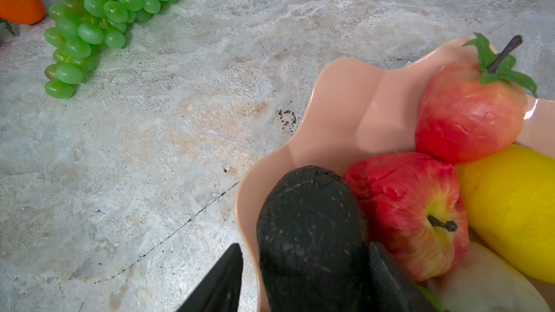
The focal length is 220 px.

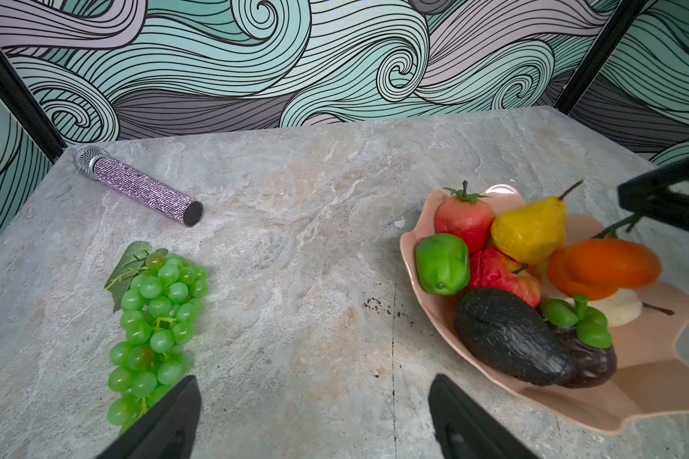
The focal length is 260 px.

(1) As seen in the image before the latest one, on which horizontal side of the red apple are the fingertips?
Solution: left
